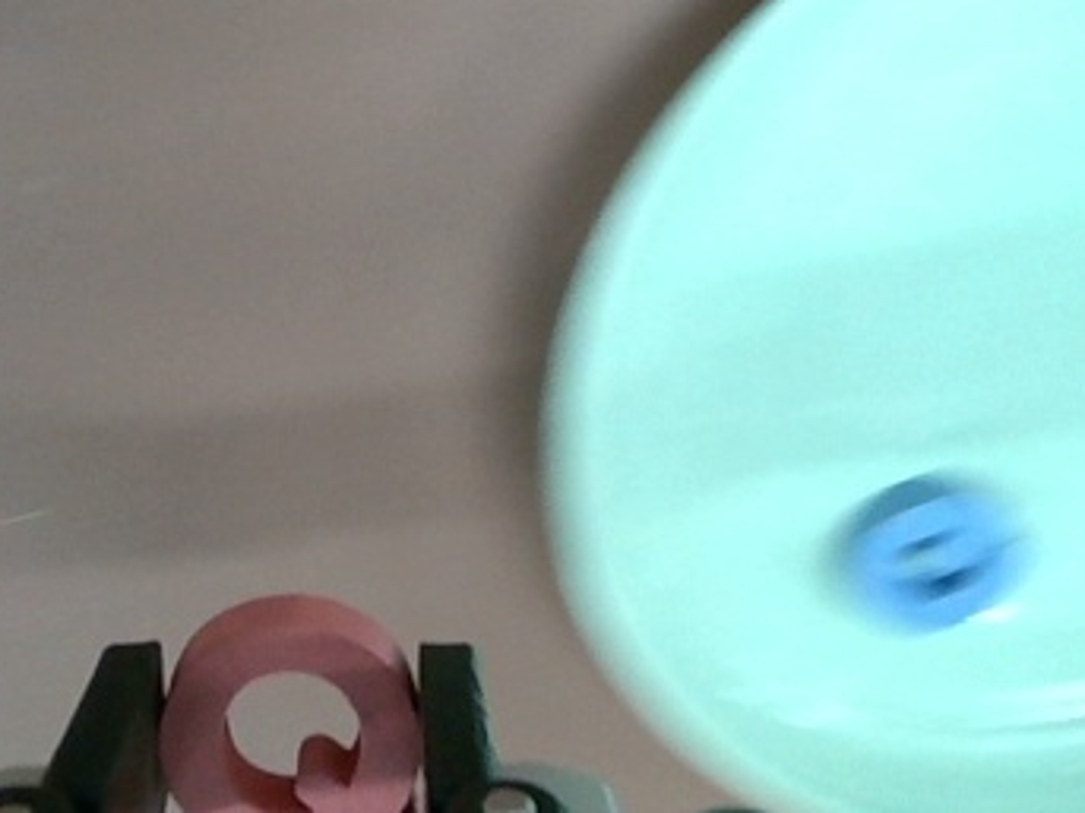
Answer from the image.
The small blue letter at 928,552 is roughly 3.4 centimeters across.
The estimated depth of the small blue letter at 928,552 from the camera is 23.4 centimeters.
